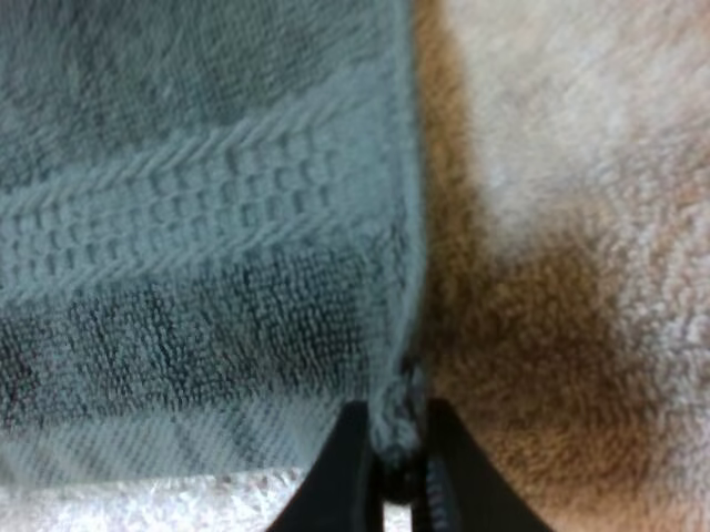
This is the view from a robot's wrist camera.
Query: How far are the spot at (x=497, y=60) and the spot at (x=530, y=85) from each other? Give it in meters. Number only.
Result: 0.007
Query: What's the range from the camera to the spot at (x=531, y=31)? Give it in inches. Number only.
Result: 4.6
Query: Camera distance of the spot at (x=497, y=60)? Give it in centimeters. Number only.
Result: 12.0
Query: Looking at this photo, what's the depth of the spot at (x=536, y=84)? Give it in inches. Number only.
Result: 4.7
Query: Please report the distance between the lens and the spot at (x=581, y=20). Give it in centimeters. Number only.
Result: 11.4
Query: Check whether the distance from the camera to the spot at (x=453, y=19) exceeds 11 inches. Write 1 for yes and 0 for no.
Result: 0
